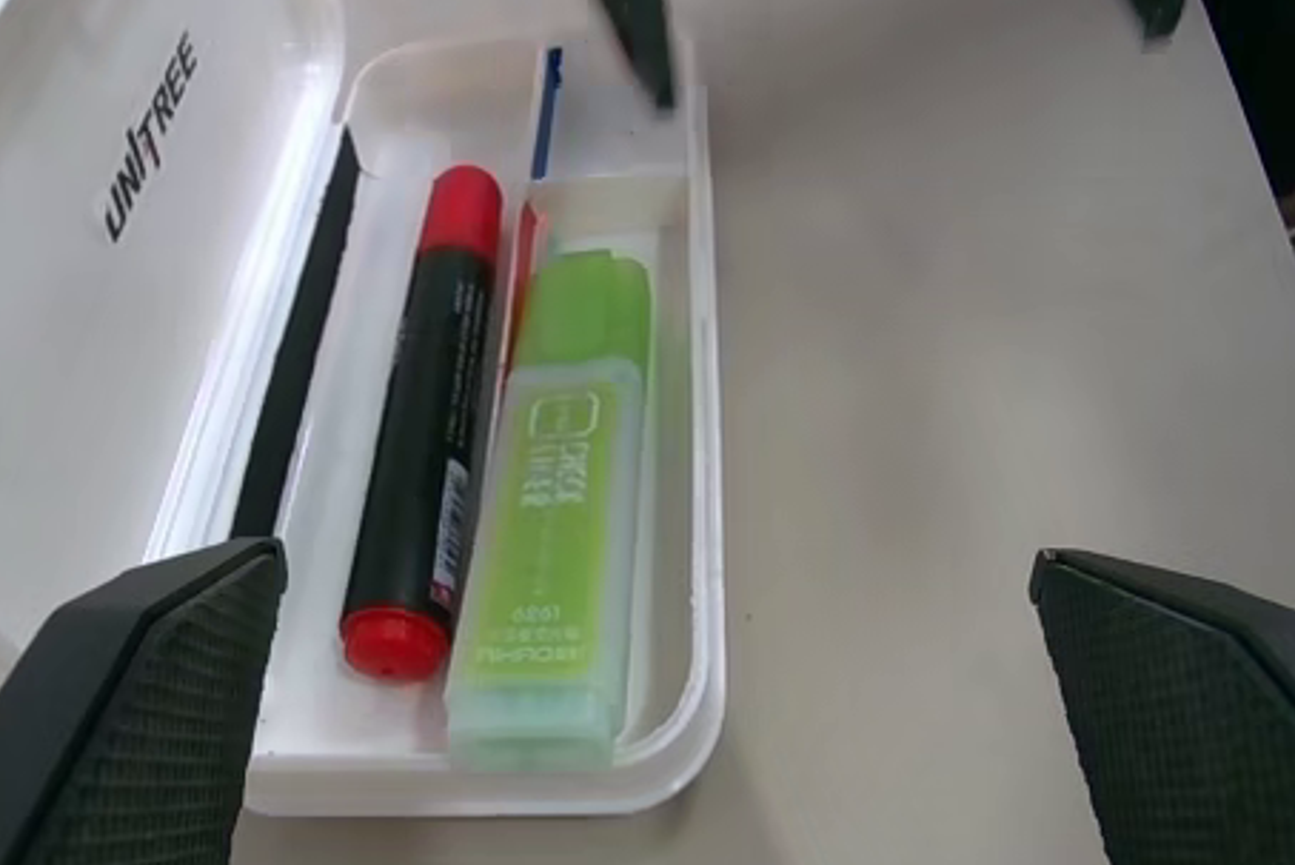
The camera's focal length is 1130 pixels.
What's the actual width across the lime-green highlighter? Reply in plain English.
Around 1.0 inches across.
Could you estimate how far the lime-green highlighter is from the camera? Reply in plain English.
Looks like 6.6 inches.
